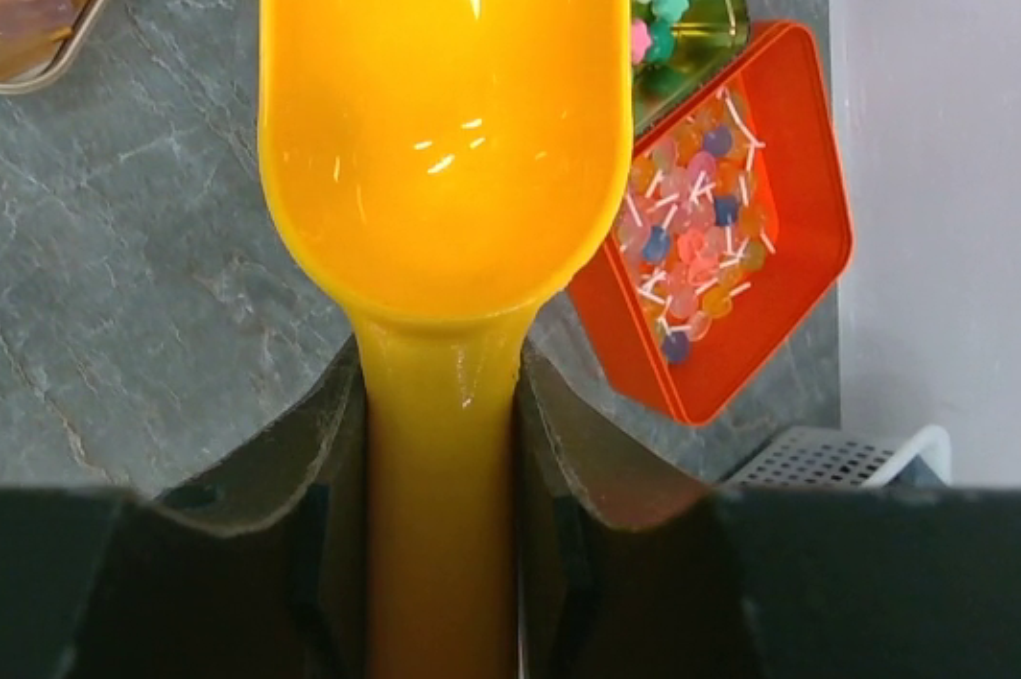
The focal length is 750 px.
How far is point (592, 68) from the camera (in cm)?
12.1
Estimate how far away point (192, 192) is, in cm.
31.0
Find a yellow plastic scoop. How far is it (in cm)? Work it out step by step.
Location: (430, 70)
Endpoints: (284, 241), (601, 241)
Span in pixels = 601 - 284 = 317 px
Physical span ~ 4.8 cm
Distance = focal length * physical span / span in pixels = 750 * 4.8 / 317 = 11.4 cm
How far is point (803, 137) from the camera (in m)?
0.472
